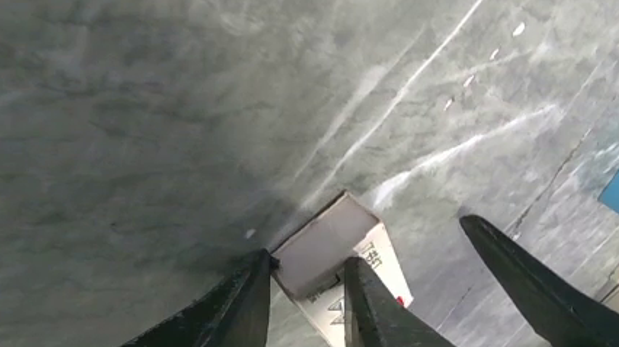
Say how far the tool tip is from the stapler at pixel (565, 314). roughly 9.2 centimetres
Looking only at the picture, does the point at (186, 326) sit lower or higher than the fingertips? lower
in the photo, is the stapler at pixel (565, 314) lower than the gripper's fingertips yes
